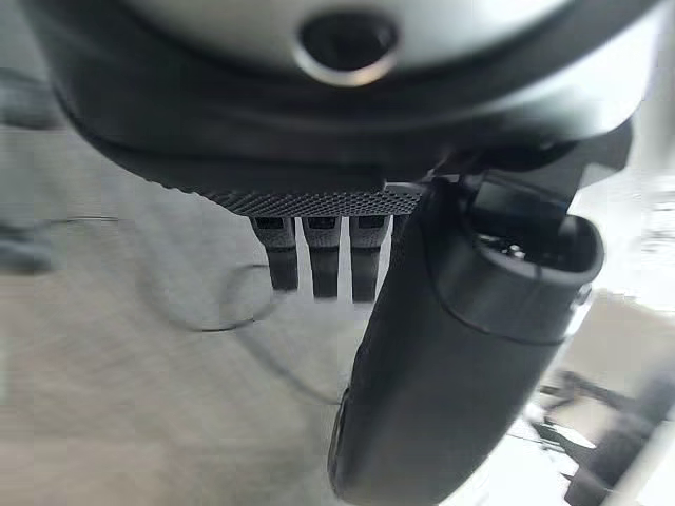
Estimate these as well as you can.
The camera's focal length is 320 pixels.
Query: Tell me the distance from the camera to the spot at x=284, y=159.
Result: Its depth is about 61 mm.
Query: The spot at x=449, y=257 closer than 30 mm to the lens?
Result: no
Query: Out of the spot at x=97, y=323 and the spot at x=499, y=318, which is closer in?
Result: It's the spot at x=499, y=318.
